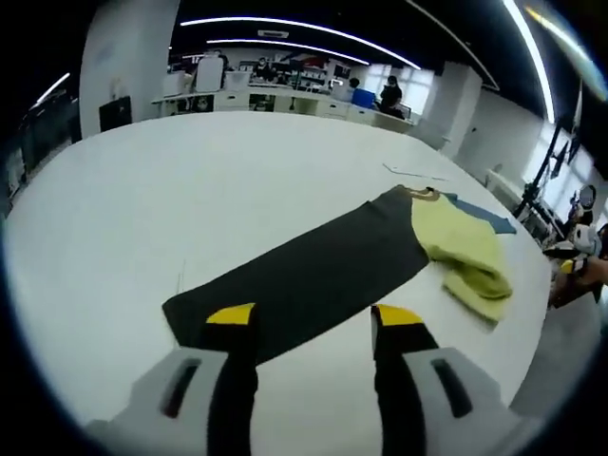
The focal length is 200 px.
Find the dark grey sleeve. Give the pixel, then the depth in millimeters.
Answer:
[304,271], 213 millimeters

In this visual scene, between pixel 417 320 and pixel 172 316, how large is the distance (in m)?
0.195

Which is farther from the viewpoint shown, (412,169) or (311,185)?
(412,169)

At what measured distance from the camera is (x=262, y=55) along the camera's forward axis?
4.132 m

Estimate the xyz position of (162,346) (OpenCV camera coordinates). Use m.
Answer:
(-0.137, 0.112, 0.117)

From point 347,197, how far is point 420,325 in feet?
0.956

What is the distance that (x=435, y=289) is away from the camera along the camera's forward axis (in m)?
0.221

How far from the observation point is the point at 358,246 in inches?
10.03

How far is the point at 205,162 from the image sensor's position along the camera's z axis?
1.215 feet

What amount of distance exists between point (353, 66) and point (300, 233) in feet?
23.341

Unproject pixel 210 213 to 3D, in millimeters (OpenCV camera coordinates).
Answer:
(-150, -15, 265)

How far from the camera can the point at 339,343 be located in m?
0.160

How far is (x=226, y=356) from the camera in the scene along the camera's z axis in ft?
0.200

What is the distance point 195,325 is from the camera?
139 millimetres

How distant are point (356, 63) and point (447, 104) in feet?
12.045

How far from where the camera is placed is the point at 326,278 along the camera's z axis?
21.0 cm

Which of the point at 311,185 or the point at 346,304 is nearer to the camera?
the point at 346,304

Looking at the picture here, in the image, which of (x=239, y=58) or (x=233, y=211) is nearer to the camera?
(x=233, y=211)
